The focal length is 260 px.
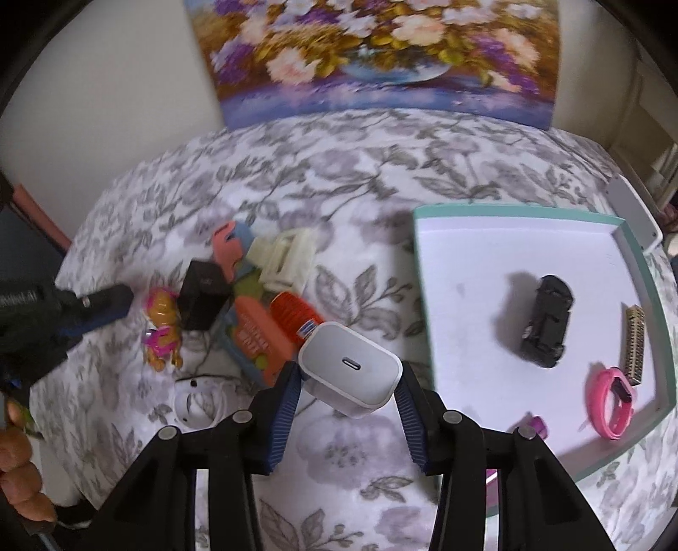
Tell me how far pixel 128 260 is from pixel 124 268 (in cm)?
1.3

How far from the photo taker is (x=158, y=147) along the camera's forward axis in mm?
435

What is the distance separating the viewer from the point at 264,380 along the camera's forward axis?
17.2 centimetres

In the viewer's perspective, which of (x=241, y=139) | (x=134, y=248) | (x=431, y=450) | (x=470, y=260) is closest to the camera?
(x=431, y=450)

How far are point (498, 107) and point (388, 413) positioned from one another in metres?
0.461

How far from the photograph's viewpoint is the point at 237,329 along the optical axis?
18.2 centimetres

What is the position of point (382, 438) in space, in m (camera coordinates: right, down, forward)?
(0.026, 0.095, 0.159)

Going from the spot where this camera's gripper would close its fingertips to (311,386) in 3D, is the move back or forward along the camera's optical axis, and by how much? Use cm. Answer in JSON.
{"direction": "back", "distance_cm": 2.4}

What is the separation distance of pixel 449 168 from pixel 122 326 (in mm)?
435

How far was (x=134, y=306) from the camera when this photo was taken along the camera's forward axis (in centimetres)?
24.4

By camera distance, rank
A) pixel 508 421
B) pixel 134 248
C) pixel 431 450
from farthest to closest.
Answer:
pixel 134 248, pixel 508 421, pixel 431 450

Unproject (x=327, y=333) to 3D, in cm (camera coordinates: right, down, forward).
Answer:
(-0.6, 1.4, 10.4)

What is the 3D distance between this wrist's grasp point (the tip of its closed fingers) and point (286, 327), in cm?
7.1

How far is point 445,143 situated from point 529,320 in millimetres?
240

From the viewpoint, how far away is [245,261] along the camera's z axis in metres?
0.216

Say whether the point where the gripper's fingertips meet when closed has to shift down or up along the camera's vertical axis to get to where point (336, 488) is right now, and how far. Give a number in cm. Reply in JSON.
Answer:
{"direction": "down", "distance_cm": 9.5}

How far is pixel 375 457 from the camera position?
15.4 centimetres

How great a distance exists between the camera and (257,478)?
15.5cm

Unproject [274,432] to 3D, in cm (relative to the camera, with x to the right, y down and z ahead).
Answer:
(-2.1, 4.1, 7.1)

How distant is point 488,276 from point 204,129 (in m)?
0.585

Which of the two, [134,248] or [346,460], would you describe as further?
[134,248]

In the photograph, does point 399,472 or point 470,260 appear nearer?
point 399,472

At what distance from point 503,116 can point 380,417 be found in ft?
1.533

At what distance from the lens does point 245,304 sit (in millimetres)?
184

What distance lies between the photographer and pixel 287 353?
17.0 cm

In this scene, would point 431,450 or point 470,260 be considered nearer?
point 431,450

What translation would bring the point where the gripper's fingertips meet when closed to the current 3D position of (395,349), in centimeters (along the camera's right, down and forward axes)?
(3.7, 0.0, 5.5)
